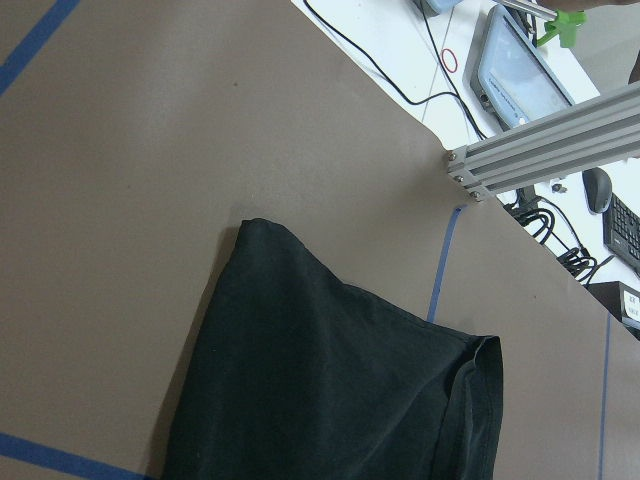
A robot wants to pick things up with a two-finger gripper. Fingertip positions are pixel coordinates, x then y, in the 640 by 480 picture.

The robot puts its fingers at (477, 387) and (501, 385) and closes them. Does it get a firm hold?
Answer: Yes

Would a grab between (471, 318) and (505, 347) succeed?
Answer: No

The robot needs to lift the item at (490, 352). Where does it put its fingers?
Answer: [[471, 400], [506, 378]]

